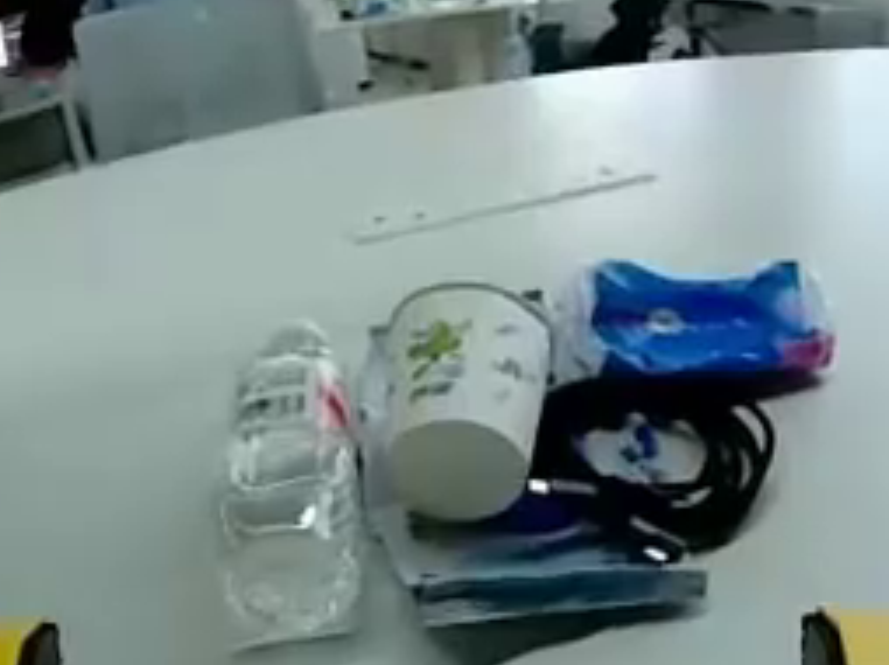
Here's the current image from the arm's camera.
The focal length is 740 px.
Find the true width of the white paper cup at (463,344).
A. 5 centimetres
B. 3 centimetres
A. 5 centimetres
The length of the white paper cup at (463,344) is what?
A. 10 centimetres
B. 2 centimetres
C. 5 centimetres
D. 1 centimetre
A. 10 centimetres
